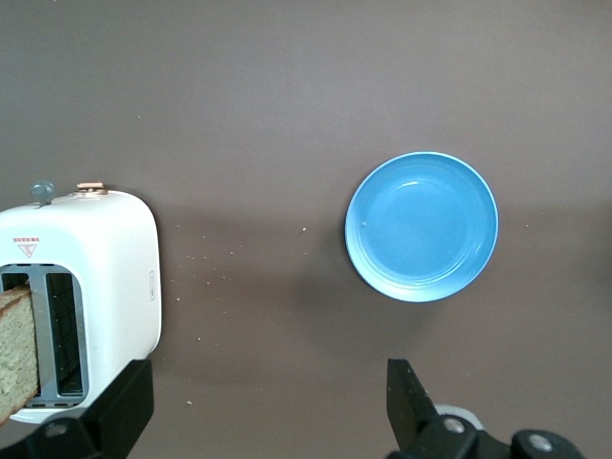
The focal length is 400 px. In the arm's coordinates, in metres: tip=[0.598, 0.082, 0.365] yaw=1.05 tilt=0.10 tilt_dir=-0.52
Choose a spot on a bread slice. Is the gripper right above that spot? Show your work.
Bread slice: pixel (1, 381)
Where the gripper would land: (288, 211)
Offset right in the image ≈ -0.251 m
Offset up in the image ≈ -0.111 m
Image right, in the arm's axes = (cos(yaw), sin(yaw)) = (cos(1.05), sin(1.05)) = (0.498, 0.867)
Image up, in the arm's axes = (-sin(yaw), cos(yaw)) = (-0.867, 0.498)
Move = offset right × image right + offset up × image up = -0.251 × (0.498, 0.867) + (-0.111) × (-0.867, 0.498) = (-0.029, -0.273) m
New position = tip + move = (0.598, 0.082) + (-0.029, -0.273) = (0.569, -0.191) m
Distance to move = √((-0.029)² + (-0.273)²) = 0.275 m
Lined up (within 0.02 m)? 0.275 ≥ 0.02, so no
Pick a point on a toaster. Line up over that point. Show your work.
Toaster: pixel (83, 247)
Where the gripper would land: (288, 211)
Offset right in the image ≈ -0.188 m
Offset up in the image ≈ -0.002 m
Image right, in the arm's axes = (cos(yaw), sin(yaw)) = (cos(1.05), sin(1.05)) = (0.498, 0.867)
Image up, in the arm's axes = (-sin(yaw), cos(yaw)) = (-0.867, 0.498)
Move = offset right × image right + offset up × image up = -0.188 × (0.498, 0.867) + (-0.002) × (-0.867, 0.498) = (-0.092, -0.164) m
New position = tip + move = (0.598, 0.082) + (-0.092, -0.164) = (0.506, -0.082) m
Distance to move = √((-0.092)² + (-0.164)²) = 0.188 m
Lined up before the move (within 0.02 m)? 0.188 ≥ 0.02, so no
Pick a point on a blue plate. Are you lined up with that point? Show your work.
Blue plate: pixel (421, 222)
Where the gripper would land: (288, 211)
Offset right in the image ≈ 0.178 m
Offset up in the image ≈ -0.017 m
Image right, in the arm's axes = (cos(yaw), sin(yaw)) = (cos(1.05), sin(1.05)) = (0.498, 0.867)
Image up, in the arm's axes = (-sin(yaw), cos(yaw)) = (-0.867, 0.498)
Move = offset right × image right + offset up × image up = 0.178 × (0.498, 0.867) + (-0.017) × (-0.867, 0.498) = (0.103, 0.146) m
New position = tip + move = (0.598, 0.082) + (0.103, 0.146) = (0.701, 0.228) m
Distance to move = √(0.103² + 0.146²) = 0.179 m
Lined up (within 0.02 m)? 0.179 ≥ 0.02, so no
